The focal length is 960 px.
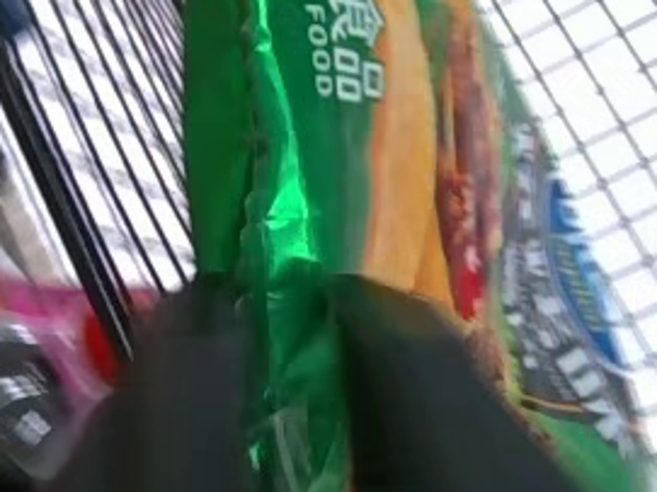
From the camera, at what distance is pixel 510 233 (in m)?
0.16

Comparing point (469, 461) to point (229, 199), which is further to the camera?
point (229, 199)

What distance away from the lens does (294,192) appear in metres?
0.10

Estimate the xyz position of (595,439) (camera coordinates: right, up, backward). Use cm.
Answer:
(4.3, -3.2, -16.5)

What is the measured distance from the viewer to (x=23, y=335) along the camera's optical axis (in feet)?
0.86

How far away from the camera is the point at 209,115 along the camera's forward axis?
111mm

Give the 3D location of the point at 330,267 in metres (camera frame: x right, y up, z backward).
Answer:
(0.000, -0.002, -0.100)

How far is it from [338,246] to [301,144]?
0.01 meters

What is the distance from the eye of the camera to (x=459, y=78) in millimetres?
150

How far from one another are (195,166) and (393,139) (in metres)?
0.03

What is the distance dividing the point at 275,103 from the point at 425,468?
0.05 metres

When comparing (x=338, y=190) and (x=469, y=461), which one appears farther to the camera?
(x=338, y=190)

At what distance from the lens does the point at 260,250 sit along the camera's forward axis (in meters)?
0.10

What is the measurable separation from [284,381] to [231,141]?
0.03 m

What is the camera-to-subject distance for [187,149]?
114 millimetres

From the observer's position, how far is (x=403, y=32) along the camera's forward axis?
0.13m

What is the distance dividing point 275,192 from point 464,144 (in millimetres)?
56

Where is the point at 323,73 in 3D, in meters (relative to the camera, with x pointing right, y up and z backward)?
(-0.001, 0.020, -0.111)

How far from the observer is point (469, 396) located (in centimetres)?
7.7
